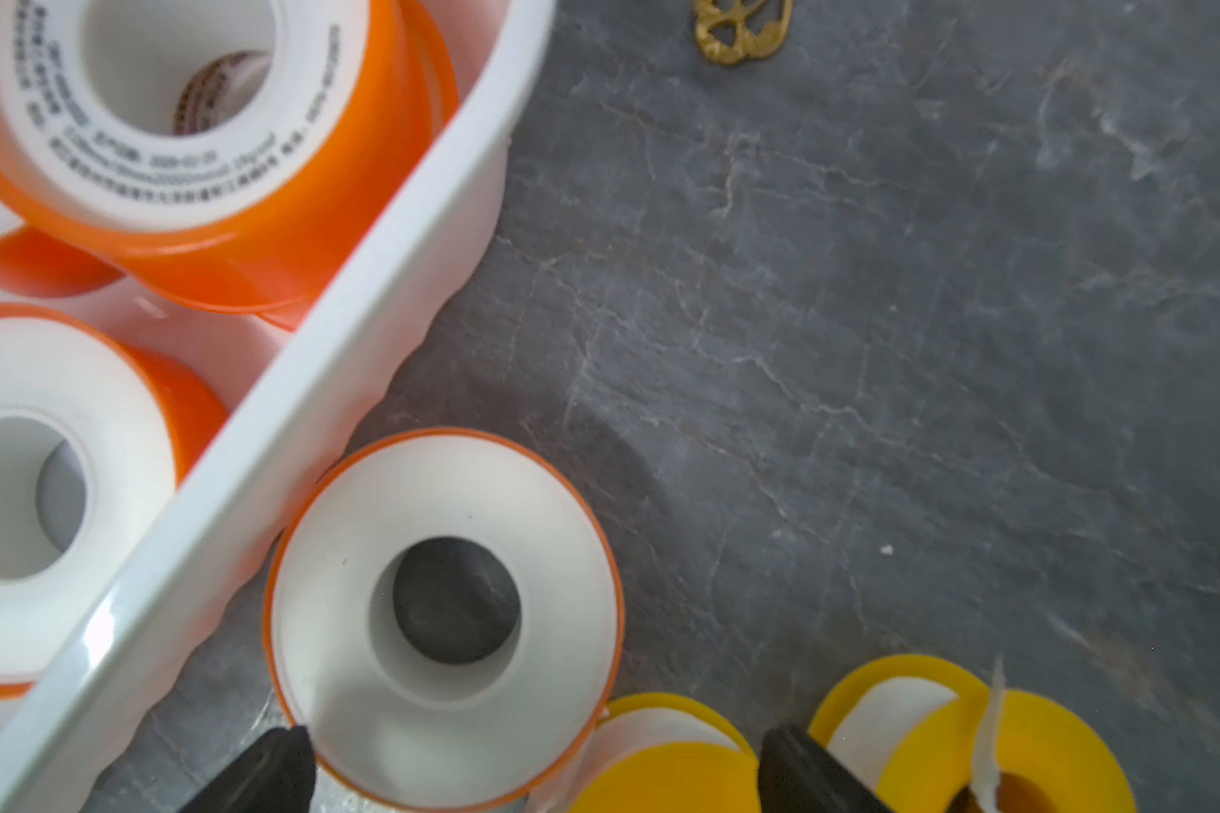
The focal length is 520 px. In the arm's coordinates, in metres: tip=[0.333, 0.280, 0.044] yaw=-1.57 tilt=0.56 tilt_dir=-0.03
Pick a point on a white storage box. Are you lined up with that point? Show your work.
White storage box: pixel (7, 776)
Going straight down, the gripper lands at: (536, 732)
Offset right in the image ~ -0.064 m
Offset up in the image ~ 0.011 m (as if seen from straight overhead; perspective puts the point's pixel below the landing spot)
Image right, in the arm's axes = (cos(yaw), sin(yaw)) = (cos(-1.57), sin(-1.57)) = (0.001, -1.000)
Image up, in the arm's axes = (-sin(yaw), cos(yaw)) = (1.000, 0.001)
Move = offset right * image right + offset up * image up = -0.064 * (0.001, -1.000) + 0.011 * (1.000, 0.001) = (0.011, 0.064) m
Goal = tip + move = (0.333, 0.280) + (0.011, 0.064) = (0.344, 0.344) m
Distance to move = sqrt(0.011**2 + 0.064**2) = 0.065 m
Lined up (within 0.02 m)? 0.065 >= 0.02, so no
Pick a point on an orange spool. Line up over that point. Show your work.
Orange spool: pixel (230, 212)
Going straight down, the gripper lands at: (536, 732)
Offset right in the image ~ -0.048 m
Offset up in the image ~ 0.083 m
Image right, in the arm's axes = (cos(yaw), sin(yaw)) = (cos(-1.57), sin(-1.57)) = (0.001, -1.000)
Image up, in the arm's axes = (-sin(yaw), cos(yaw)) = (1.000, 0.001)
Move = offset right * image right + offset up * image up = -0.048 * (0.001, -1.000) + 0.083 * (1.000, 0.001) = (0.083, 0.048) m
Goal = tip + move = (0.333, 0.280) + (0.083, 0.048) = (0.416, 0.328) m
Distance to move = sqrt(0.083**2 + 0.048**2) = 0.096 m
Already lined up (within 0.02 m)? 0.096 >= 0.02, so no
